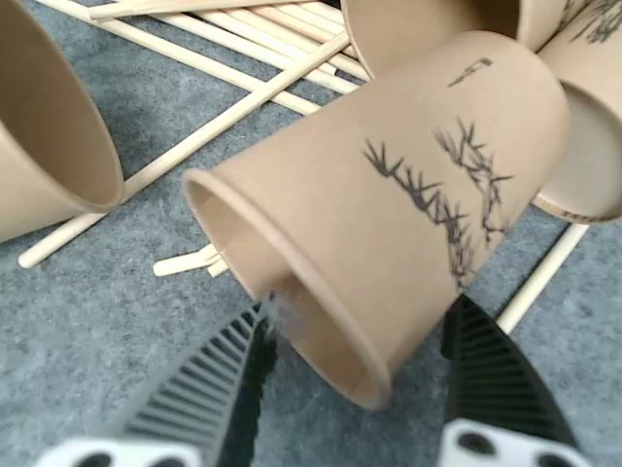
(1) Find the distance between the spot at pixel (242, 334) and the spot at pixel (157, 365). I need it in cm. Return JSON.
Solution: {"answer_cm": 5.4}
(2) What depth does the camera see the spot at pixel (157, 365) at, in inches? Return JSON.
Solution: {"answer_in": 5.8}
